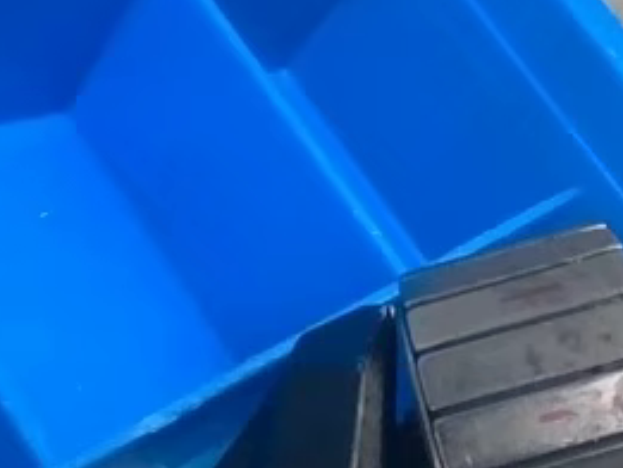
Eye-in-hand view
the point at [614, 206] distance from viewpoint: 14.7 cm
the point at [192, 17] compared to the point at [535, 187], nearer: the point at [192, 17]
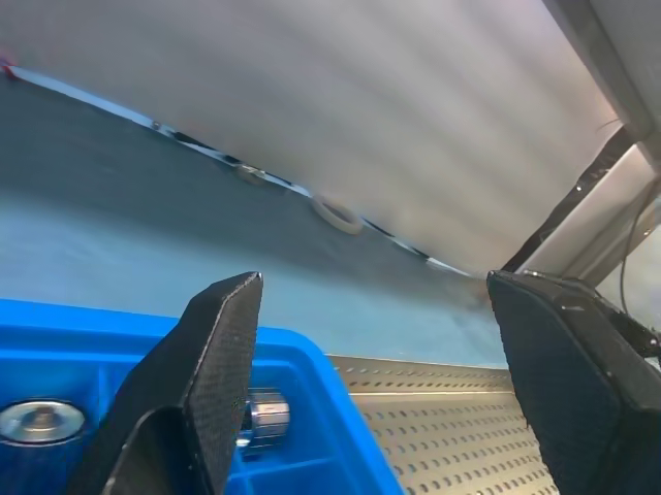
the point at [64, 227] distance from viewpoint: 28.4 cm
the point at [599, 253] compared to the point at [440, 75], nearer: the point at [440, 75]
